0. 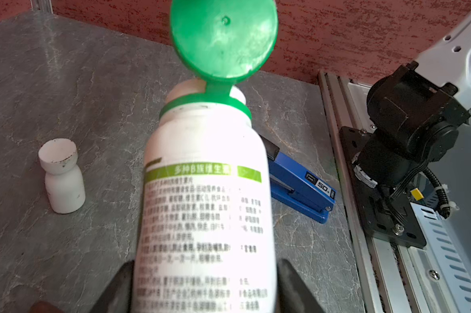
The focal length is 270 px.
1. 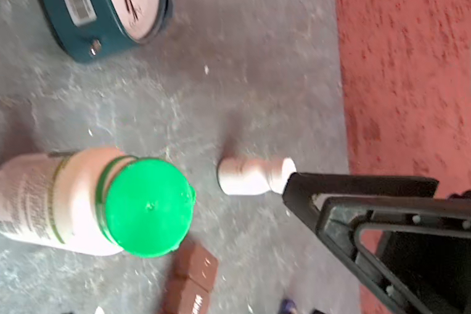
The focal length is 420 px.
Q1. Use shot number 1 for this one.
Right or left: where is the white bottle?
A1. left

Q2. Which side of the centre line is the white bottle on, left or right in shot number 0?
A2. left

